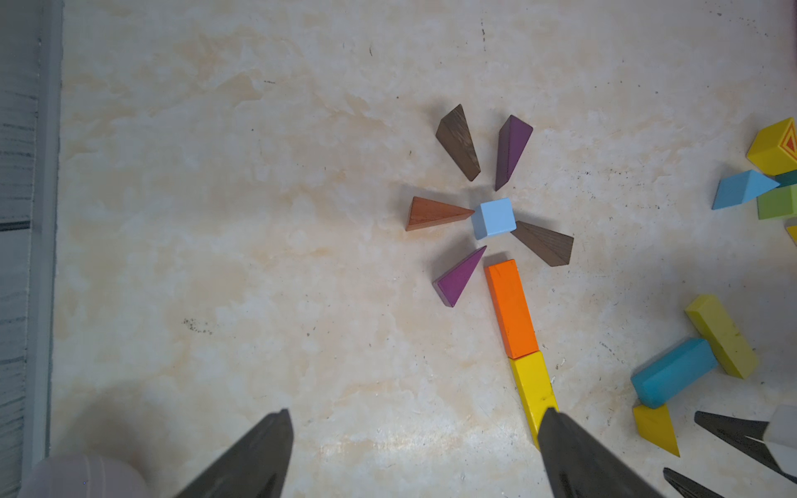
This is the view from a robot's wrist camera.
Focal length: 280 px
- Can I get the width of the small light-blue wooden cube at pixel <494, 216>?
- 0.037 metres
